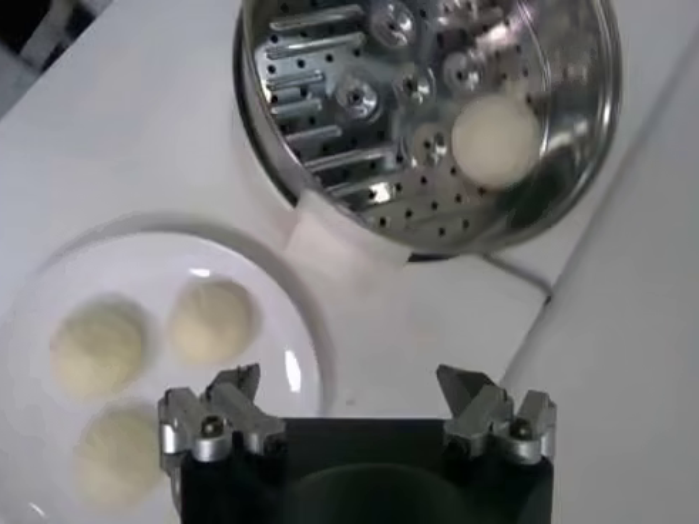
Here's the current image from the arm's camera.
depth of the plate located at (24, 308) It's roughly 0.409 m from the lens.
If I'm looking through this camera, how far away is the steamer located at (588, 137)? Its depth is about 0.368 m.
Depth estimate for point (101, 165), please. About 0.444 m from the camera.
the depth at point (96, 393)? About 0.423 m from the camera.
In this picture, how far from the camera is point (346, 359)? Looks like 0.504 m.
